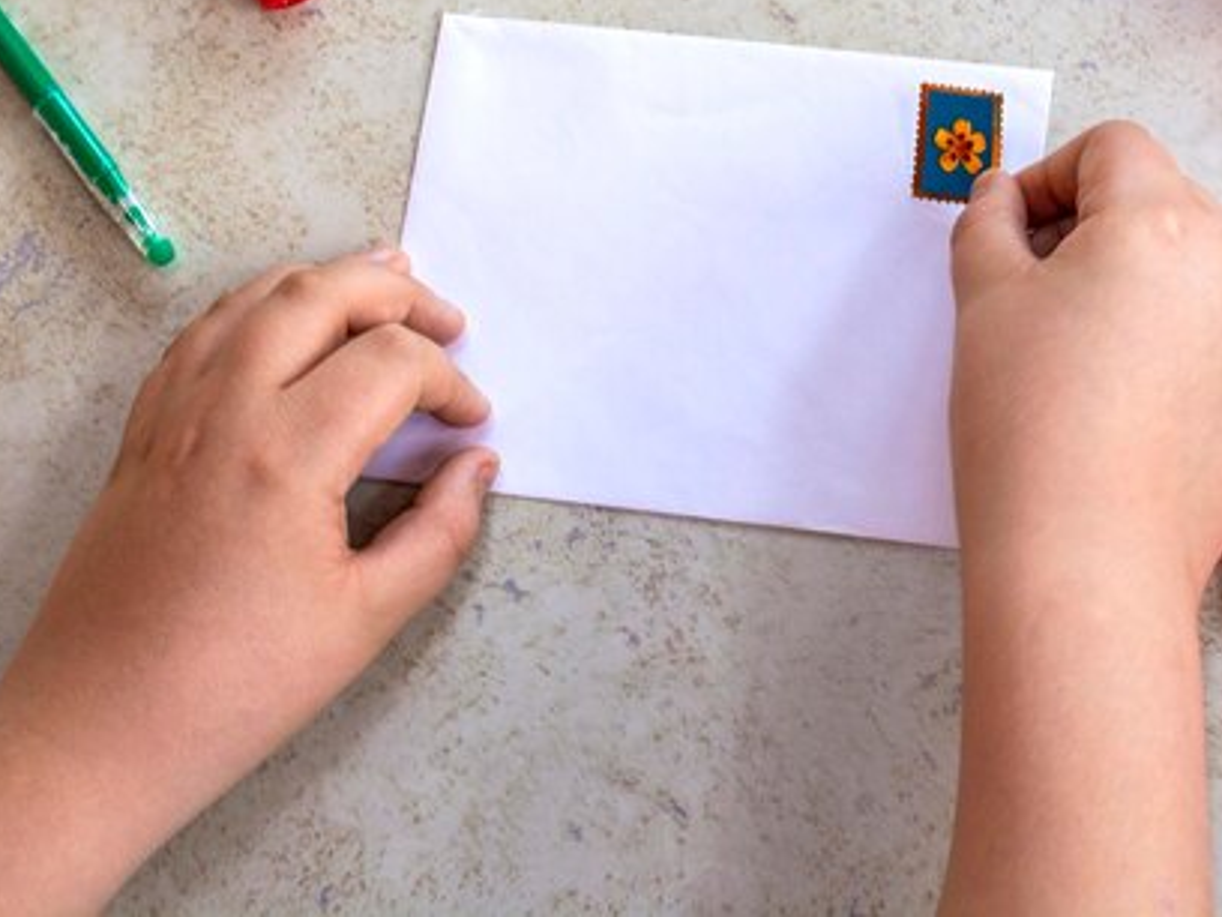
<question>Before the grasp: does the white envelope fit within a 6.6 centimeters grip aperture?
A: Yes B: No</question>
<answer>B</answer>
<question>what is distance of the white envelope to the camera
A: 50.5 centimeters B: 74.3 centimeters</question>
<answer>B</answer>
